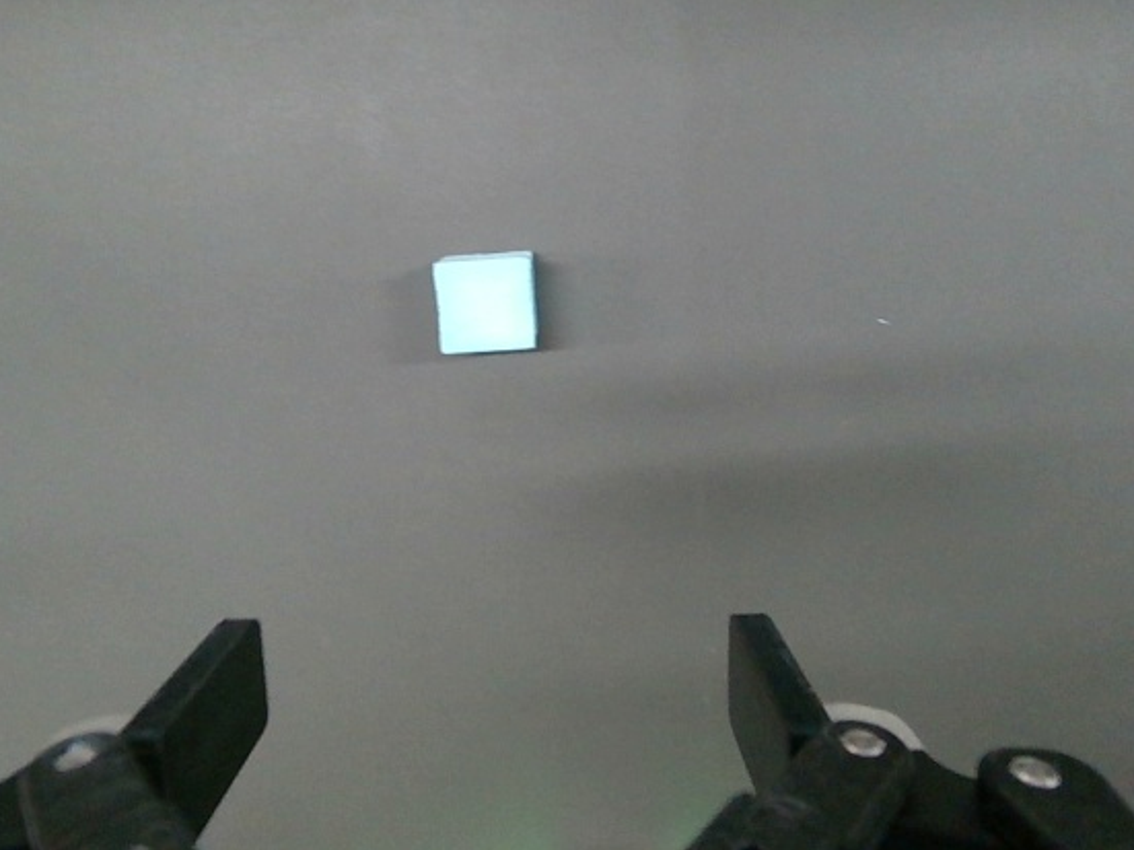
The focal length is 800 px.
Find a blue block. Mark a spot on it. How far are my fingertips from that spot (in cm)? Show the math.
Where the fingertips would meet: at (499, 668), depth ≈ 16.4 cm
Blue block: at (482, 291), depth ≈ 50.9 cm
Ahead = object depth − fingertip depth = 50.9 − 16.4 = 34.5 cm
Right of the fingertips ≈ -3.2 cm
Down from the fingertips ≈ -11.0 cm
Total distance = √(ahead² + right² + down²) = √(34.5² + (-3.2)² + (-11.0)²) = 36.4 cm
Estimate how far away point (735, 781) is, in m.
0.646
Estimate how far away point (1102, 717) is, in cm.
63.3
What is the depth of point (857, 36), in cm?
53.3
